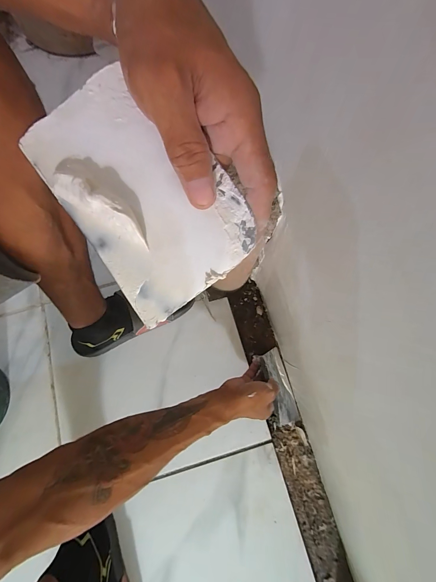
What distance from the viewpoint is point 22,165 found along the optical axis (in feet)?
0.768

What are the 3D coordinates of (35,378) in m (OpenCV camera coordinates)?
(-0.377, 0.181, 0.565)

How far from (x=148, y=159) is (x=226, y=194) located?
0.052 meters

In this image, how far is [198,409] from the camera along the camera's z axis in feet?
1.287

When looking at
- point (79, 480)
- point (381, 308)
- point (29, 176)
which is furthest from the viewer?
point (79, 480)

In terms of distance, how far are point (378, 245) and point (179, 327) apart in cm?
44.9

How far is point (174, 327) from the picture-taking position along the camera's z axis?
588 millimetres

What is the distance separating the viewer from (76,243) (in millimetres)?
346

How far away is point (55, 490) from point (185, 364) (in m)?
0.322

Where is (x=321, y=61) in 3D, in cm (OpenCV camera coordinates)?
(12.9, -28.5, 33.9)

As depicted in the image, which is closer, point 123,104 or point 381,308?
point 123,104

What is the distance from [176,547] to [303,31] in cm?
78.0

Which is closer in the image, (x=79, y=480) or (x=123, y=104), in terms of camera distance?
(x=123, y=104)

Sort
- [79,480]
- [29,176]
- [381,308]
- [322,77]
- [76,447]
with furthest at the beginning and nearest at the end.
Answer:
[322,77], [76,447], [79,480], [29,176], [381,308]

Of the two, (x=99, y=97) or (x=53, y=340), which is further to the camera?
(x=53, y=340)

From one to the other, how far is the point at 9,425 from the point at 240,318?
0.504m

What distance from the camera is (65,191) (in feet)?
0.551

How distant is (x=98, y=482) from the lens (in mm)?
281

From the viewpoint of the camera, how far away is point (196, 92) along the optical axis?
0.140 m

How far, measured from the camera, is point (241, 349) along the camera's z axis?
56.9cm

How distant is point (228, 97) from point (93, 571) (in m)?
0.608

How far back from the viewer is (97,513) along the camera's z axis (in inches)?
10.73

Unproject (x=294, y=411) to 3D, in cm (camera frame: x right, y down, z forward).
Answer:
(14.8, 23.4, 53.1)
